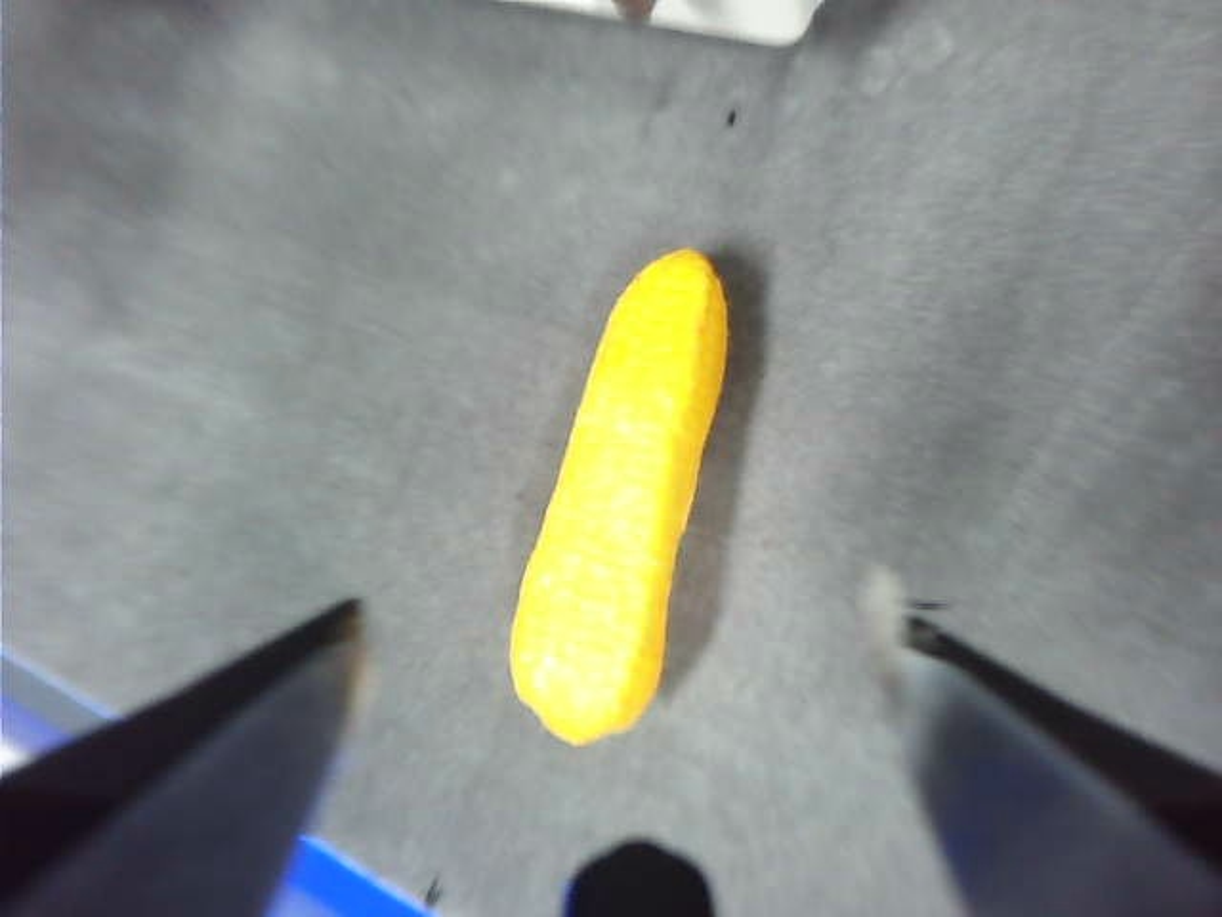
### Tell me the actual length of the yellow corn.
13.7 cm end to end.

### Give your best guess for how wide the yellow corn is.
Around 3.6 cm across.

